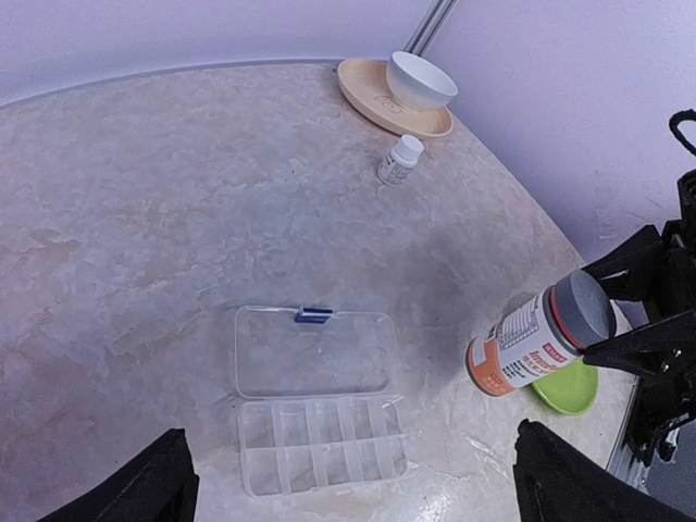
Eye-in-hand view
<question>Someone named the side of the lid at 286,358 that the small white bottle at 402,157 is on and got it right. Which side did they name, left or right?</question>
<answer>Right</answer>
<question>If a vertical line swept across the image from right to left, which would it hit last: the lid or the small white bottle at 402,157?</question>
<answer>The lid</answer>
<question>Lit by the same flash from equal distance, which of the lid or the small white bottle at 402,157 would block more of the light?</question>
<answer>The lid</answer>
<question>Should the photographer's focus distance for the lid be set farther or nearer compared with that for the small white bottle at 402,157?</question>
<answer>Nearer</answer>
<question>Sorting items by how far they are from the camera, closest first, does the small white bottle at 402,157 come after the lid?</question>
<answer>Yes</answer>
